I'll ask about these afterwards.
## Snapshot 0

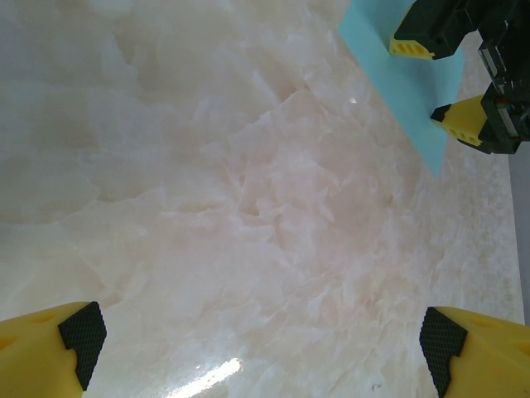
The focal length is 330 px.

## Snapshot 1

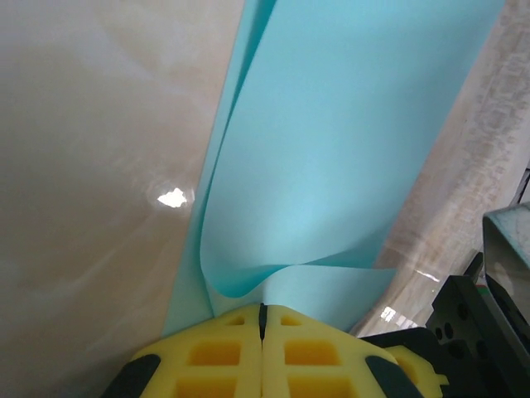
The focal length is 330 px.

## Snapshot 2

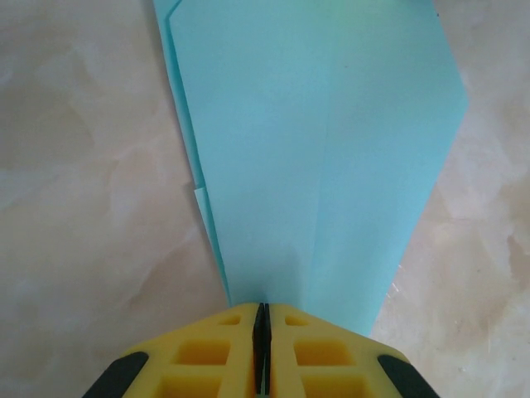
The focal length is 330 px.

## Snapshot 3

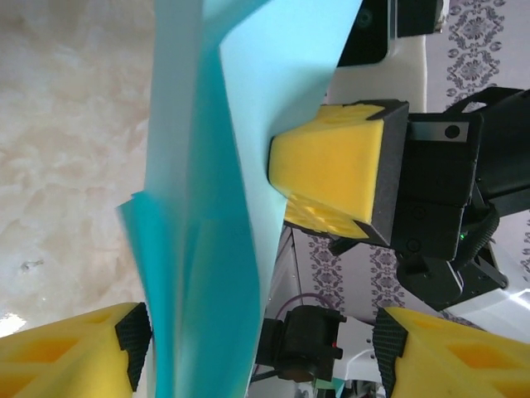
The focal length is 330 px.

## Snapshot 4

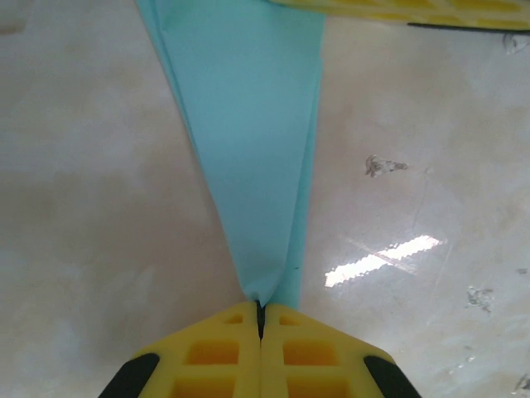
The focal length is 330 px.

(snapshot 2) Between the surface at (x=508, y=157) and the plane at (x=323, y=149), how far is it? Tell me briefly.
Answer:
That's roughly 7.5 cm.
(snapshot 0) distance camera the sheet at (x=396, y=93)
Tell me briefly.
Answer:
Estimated at 30.5 cm.
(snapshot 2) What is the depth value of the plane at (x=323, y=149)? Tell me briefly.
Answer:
It's 10.2 cm away.
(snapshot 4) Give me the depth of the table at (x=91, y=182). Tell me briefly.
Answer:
9.2 cm.
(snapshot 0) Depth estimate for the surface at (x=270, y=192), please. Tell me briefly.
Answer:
Somewhere near 20.0 cm.
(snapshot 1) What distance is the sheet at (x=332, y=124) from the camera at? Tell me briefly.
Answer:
About 8.9 cm.
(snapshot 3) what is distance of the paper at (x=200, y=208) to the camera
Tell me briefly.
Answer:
Close to 8.7 cm.
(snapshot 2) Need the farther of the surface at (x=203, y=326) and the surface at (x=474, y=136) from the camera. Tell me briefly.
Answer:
Looks like the surface at (x=474, y=136).
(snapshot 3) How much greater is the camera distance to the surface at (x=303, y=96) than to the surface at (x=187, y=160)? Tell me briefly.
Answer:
Roughly 2.4 cm farther from the camera.
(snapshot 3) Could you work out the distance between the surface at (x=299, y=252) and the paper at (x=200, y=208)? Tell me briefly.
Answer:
~69.0 cm
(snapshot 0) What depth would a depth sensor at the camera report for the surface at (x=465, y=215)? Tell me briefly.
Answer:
Its depth is about 39.7 cm.
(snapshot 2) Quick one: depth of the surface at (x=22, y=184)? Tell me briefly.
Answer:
That's 8.4 cm.
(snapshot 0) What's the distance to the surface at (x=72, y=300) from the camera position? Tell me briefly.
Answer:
Looks like 13.0 cm.
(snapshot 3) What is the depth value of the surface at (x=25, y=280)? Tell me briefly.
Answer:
Maybe 20.7 cm.
